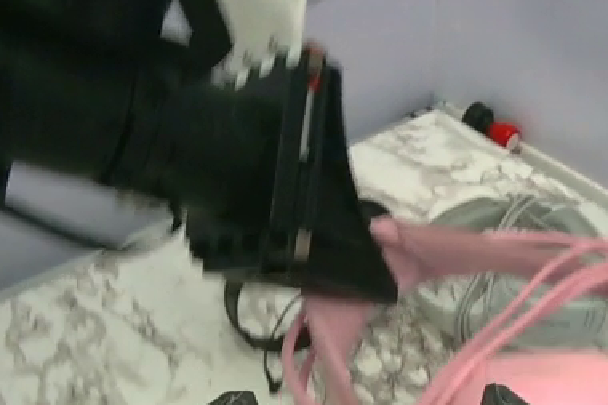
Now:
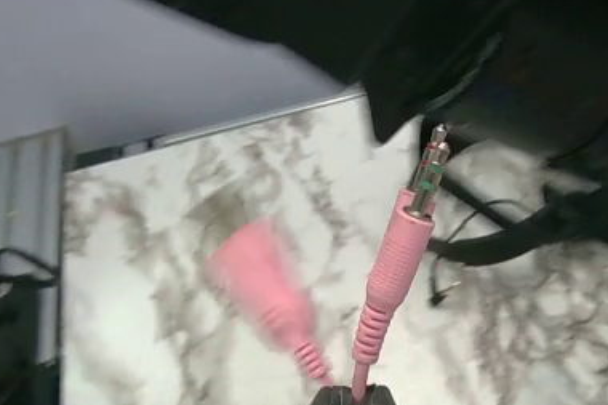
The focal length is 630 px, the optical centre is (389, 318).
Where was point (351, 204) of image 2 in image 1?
[175, 326]
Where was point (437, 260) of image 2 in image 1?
[266, 354]
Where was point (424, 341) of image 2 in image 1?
out of view
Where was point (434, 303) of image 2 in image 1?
[274, 391]
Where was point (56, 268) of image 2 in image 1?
out of view
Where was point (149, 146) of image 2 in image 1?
out of view
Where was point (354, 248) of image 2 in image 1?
[190, 363]
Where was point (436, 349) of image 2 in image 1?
out of view
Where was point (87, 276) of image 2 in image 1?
out of view
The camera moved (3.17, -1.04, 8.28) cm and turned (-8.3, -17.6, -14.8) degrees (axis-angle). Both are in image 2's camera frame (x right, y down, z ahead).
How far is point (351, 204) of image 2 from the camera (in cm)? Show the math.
In image 1: (175, 326)
Lens distortion: small
Without the rotation = (175, 326) rotated by (8.3, 17.6, 14.8) degrees = (389, 208)
Disparity in x = 389 − 351 = 38 px
Pixels from centre = 389 − 389 = 0 px
Depth = (focal length × move right − pixels from centre × move ahead) / disparity = (630 × 3.17 − 0 × 8.28) / 38 = (1997.1 − 0) / 38 = 1997.1 / 38 = 52.6 cm
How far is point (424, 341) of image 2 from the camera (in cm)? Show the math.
In image 1: out of view, so can't triangulate
Depth ≈ 45.0 cm
